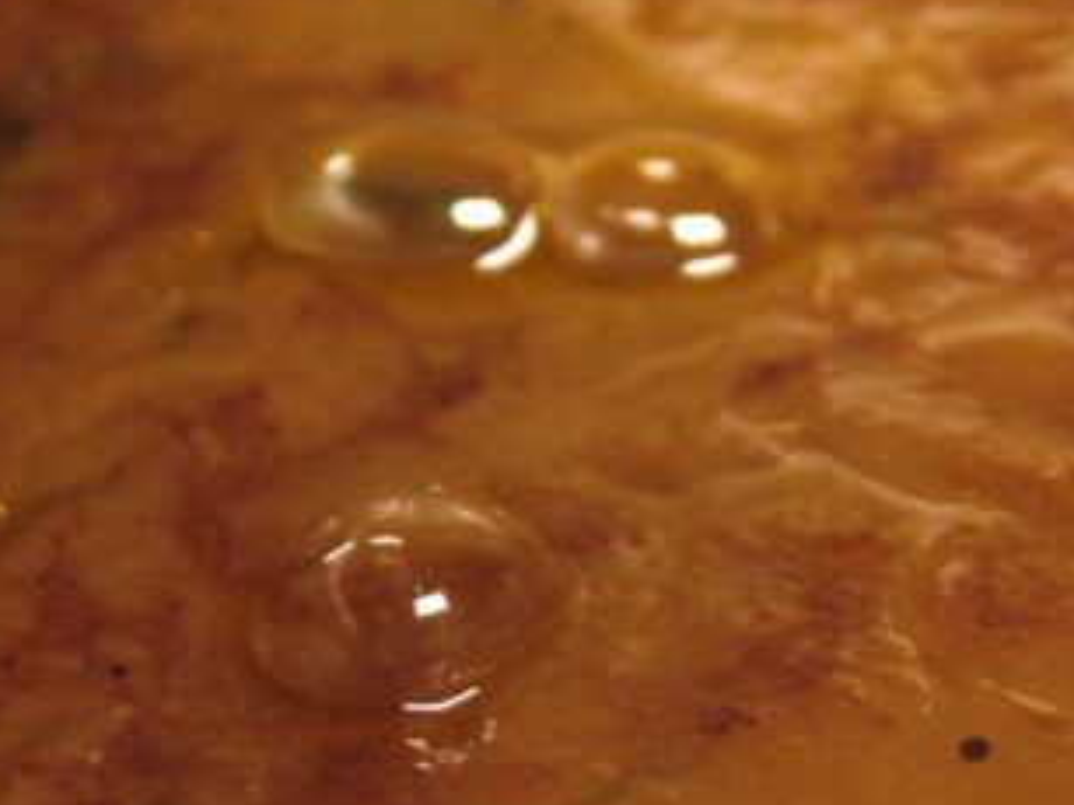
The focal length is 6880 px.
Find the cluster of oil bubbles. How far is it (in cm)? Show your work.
Position in the image: (526, 201)
Opposite edges: (267, 194), (774, 211)
Apparent size = sqrt((774 - 267)**2 + (211 - 194)**2) = 507 px
True size ~ 2.8 cm
Distance = focal length * true size / apparent size = 6880 * 2.8 / 507 = 38.0 cm
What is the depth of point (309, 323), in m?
0.366
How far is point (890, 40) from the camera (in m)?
0.388
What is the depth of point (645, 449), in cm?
35.9
